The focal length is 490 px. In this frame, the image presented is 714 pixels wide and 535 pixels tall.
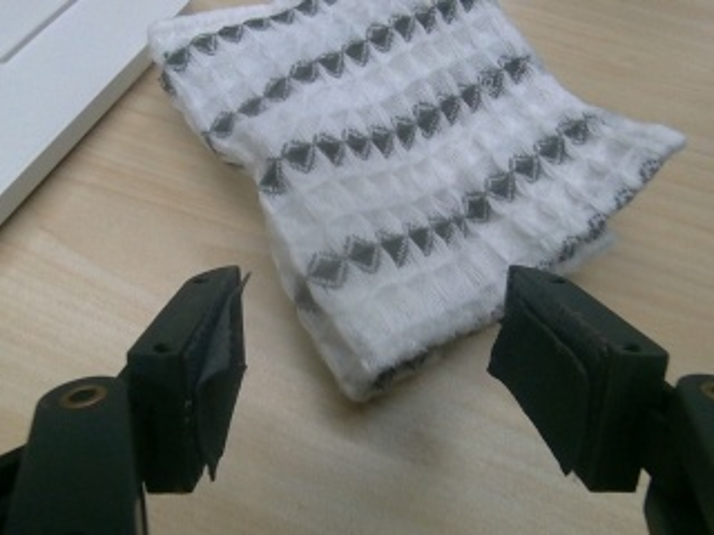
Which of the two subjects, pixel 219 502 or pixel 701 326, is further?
pixel 701 326

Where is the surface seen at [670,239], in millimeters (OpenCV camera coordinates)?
(113, -10, 181)

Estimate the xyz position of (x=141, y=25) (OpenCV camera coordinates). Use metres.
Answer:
(-0.088, -0.099, 0.193)

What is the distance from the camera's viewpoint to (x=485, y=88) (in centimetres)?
17.2

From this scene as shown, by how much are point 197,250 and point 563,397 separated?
121 millimetres

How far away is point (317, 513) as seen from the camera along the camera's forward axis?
0.408 ft

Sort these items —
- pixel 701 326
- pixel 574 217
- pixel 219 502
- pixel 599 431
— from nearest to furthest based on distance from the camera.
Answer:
pixel 599 431 < pixel 219 502 < pixel 574 217 < pixel 701 326

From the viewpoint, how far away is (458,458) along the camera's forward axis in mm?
135

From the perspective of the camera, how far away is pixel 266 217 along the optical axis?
0.14 m

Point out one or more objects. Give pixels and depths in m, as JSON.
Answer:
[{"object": "cloth", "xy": [416, 143], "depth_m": 0.160}]

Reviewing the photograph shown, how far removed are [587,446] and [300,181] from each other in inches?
3.69

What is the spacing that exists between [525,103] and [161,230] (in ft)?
0.43

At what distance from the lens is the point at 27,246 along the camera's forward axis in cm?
15.3

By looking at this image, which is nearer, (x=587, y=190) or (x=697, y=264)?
(x=587, y=190)

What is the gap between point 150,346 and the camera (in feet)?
0.22

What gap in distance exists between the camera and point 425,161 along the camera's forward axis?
0.519ft

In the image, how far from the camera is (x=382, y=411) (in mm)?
139

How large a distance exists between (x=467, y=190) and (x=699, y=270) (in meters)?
0.09
